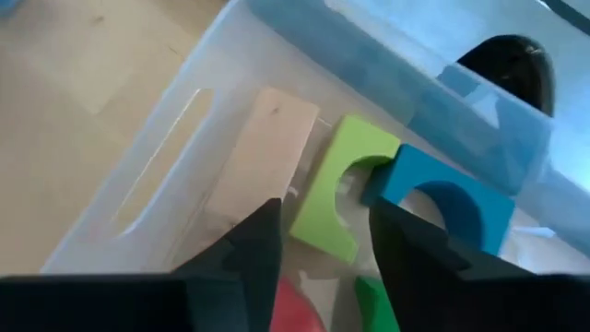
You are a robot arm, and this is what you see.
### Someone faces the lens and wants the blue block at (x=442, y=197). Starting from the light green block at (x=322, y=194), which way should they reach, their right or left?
left

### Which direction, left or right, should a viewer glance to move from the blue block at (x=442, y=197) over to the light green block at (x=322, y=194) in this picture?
left

